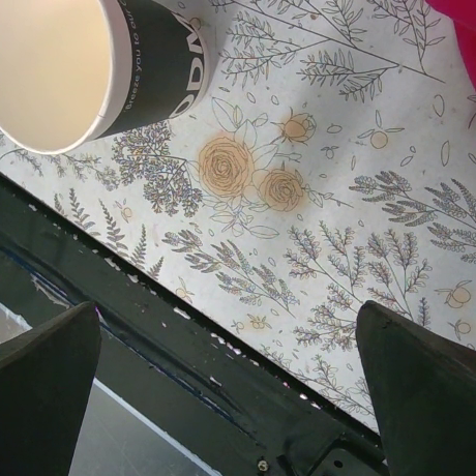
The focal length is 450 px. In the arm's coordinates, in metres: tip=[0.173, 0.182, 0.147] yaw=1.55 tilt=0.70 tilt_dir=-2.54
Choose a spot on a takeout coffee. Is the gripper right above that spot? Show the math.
Takeout coffee: at (89, 67)
Where the gripper would land: (336, 215)
Gap right in the picture ~ -0.085 m
Gap up in the picture ~ 0.080 m
Picture right, in the arm's axes = (cos(yaw), sin(yaw)) = (cos(1.55), sin(1.55)) = (0.021, 1.000)
Picture up, in the arm's axes = (-sin(yaw), cos(yaw)) = (-1.000, 0.021)
Move = gap right * picture right + gap up * picture up = -0.085 * (0.021, 1.000) + 0.080 * (-1.000, 0.021) = (-0.082, -0.083) m
Goal = tip + move = (0.173, 0.182) + (-0.082, -0.083) = (0.091, 0.099) m
Length of the move = sqrt((-0.082)**2 + (-0.083)**2) = 0.117 m
Lined up (within 0.02 m)? 0.117 >= 0.02, so no
